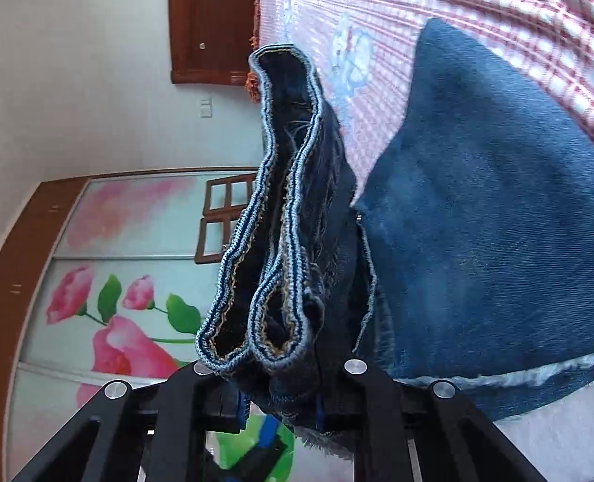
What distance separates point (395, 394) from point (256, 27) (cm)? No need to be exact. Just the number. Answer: 149
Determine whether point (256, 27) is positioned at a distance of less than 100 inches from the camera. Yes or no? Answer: yes
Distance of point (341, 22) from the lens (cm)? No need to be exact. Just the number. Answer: 30
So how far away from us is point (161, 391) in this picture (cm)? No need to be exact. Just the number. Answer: 6
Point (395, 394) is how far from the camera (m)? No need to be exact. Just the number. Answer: 0.07
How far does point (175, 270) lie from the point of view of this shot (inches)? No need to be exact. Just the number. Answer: 64
